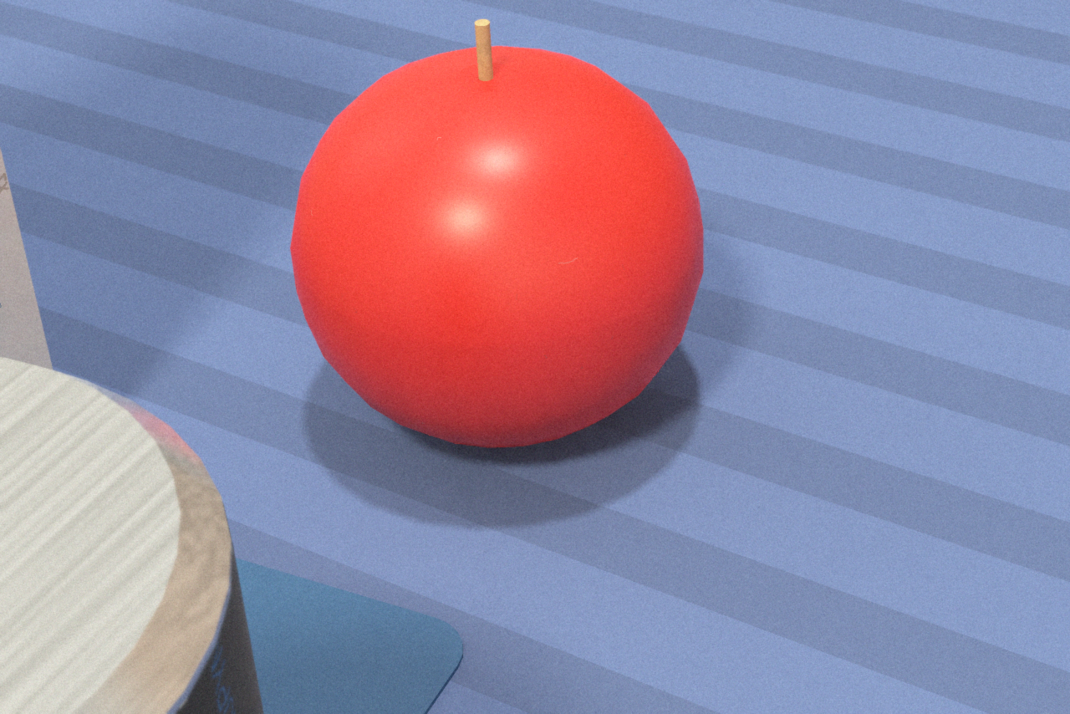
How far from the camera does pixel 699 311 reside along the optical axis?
1.299ft

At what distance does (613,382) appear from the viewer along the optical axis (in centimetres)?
33.8

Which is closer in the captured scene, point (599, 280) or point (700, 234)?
point (599, 280)

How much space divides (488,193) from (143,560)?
0.507ft

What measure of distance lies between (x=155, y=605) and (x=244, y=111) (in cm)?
31.2

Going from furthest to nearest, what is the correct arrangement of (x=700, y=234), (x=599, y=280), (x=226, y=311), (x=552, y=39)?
(x=552, y=39), (x=226, y=311), (x=700, y=234), (x=599, y=280)

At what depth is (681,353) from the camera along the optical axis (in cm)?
38.5

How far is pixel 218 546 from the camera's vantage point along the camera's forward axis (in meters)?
0.182

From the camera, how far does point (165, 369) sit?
38.9cm

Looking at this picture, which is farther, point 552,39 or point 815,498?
point 552,39

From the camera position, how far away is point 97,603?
0.172 metres

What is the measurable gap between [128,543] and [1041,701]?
0.577ft

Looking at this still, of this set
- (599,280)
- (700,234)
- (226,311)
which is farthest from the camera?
(226,311)

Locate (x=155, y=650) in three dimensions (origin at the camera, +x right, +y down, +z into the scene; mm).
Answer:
(-32, 25, 169)

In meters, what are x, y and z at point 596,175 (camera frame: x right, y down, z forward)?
(0.010, -0.030, 0.327)

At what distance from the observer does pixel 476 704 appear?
0.313 m

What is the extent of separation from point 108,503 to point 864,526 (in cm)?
18.6

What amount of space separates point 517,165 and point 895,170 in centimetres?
13.8

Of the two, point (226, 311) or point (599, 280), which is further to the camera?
point (226, 311)

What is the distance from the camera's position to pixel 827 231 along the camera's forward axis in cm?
41.7

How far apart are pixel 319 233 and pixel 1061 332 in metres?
0.146

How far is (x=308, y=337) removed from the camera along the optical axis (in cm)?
39.5

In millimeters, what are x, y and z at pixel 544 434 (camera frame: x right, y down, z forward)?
(2, 13, 345)
